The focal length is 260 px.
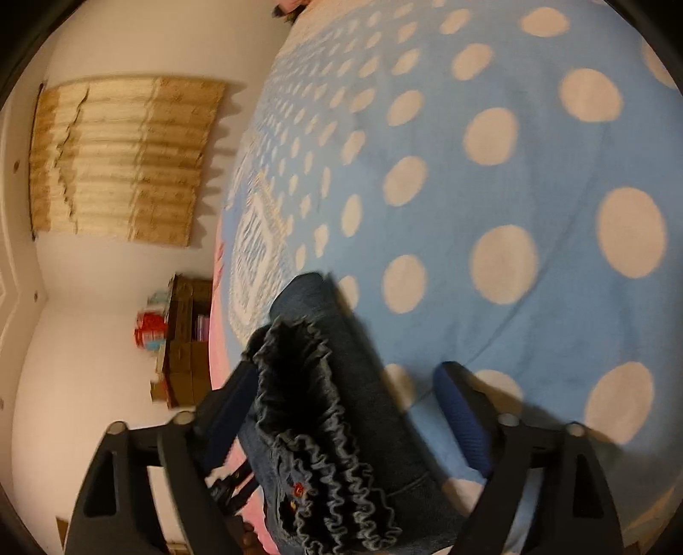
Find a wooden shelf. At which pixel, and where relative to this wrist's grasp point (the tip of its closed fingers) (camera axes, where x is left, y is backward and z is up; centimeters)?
[188,337], offset (125.5, -169.7, -31.7)

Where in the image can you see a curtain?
[124, 158]

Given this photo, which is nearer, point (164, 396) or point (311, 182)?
point (311, 182)

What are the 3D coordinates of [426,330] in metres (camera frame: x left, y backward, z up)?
(-0.036, -0.109, -0.016)

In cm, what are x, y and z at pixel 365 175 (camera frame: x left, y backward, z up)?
(-1.3, -15.3, 7.5)

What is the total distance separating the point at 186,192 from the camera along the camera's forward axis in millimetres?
1790

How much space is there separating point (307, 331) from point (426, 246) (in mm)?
82

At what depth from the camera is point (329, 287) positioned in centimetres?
18.3

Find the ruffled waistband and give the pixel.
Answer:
[325, 448]

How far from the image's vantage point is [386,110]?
135mm

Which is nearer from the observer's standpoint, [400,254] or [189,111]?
[400,254]

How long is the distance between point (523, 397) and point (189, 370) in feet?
6.648

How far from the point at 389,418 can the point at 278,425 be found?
5.6 cm

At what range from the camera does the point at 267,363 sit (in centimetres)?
13.1

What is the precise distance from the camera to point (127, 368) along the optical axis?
1.820 metres

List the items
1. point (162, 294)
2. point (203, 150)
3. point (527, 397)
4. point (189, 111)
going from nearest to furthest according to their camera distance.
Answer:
point (527, 397)
point (189, 111)
point (203, 150)
point (162, 294)

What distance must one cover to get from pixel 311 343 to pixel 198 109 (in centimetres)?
218.8

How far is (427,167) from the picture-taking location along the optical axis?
10.7cm

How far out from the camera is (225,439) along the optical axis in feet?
0.231

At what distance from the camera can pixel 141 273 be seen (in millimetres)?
2114
